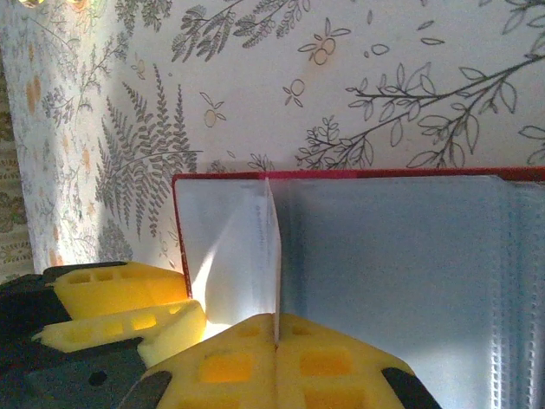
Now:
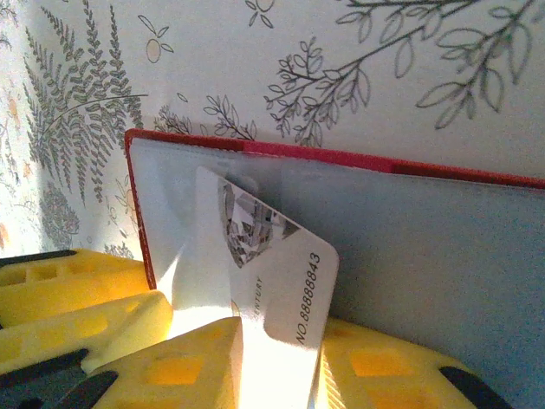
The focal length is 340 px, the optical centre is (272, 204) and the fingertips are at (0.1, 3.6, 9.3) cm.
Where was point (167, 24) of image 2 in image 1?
[223, 100]
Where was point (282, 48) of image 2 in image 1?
[309, 121]
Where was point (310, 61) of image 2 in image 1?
[330, 132]
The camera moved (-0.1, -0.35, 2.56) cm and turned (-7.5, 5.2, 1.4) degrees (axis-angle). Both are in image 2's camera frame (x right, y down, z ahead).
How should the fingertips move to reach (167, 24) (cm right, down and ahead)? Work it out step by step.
Same point in image 1: (223, 100)
Lens distortion: small
Without the rotation = (223, 100) rotated by (7.5, -5.2, -1.4) degrees = (184, 48)
Shift in y = 48 - 24 = 24 px
Pixels from centre = 48 - 204 = -156 px
Depth = (focal length · move down - pixels from centre · move ahead) / shift = (340 · (-0.35) - (-156) · 2.56) / 24 = (-119 - (-399.36)) / 24 = 280.36 / 24 = 11.7 cm
Right of the camera = (x - centre x) · depth / focal length = (167 - 272) · 11.7 / 340 = -3.6 cm
Down from the camera = (y - centre y) · depth / focal length = (24 - 204) · 11.7 / 340 = -6.2 cm
From the fingertips = (right, down, depth) - fingertips = (-3.6, -6.2, 11.7) - (0.1, 3.6, 9.3) = (-3.7, -9.8, 2.4) cm
Between the fingers? no
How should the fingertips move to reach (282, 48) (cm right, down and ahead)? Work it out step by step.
Same point in image 1: (309, 121)
Lens distortion: small, but the shift is too small to rely on once the turn is undone
Estimated depth ≈ 8.4 cm
Right of the camera = (x - centre x) · depth / focal length = (282 - 272) · 8.4 / 340 = 0.2 cm
Down from the camera = (y - centre y) · depth / focal length = (48 - 204) · 8.4 / 340 = -3.9 cm
From the fingertips = (right, down, depth) - fingertips = (0.2, -3.9, 8.4) - (0.1, 3.6, 9.3) = (0.1, -7.5, -0.9) cm
Between the fingers? no
